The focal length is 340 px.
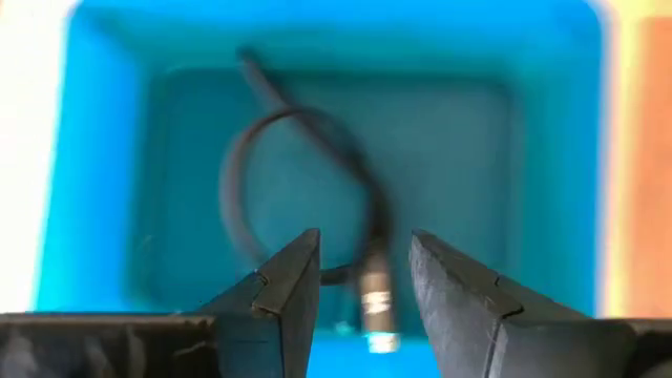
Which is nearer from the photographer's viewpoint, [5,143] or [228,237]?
[228,237]

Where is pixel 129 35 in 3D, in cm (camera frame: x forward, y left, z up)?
(19.5, 12.1, 9.1)

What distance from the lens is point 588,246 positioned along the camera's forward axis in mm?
138

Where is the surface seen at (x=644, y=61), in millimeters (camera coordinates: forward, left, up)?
(199, -181, 77)

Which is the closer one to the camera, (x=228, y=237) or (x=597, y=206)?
(x=597, y=206)

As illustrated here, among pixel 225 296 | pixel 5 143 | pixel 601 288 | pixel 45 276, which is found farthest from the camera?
pixel 5 143

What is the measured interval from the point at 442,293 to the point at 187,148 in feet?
0.659

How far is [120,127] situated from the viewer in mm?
209

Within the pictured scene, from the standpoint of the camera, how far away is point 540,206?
17.5cm

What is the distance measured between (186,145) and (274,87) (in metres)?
0.071

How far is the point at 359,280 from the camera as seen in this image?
209 millimetres

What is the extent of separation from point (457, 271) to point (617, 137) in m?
0.191

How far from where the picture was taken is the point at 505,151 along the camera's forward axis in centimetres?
20.3

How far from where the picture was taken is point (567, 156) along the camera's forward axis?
156 mm

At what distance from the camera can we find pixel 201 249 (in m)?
0.223

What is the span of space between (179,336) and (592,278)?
157mm

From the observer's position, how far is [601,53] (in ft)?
0.462

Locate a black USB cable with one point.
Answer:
(360,171)
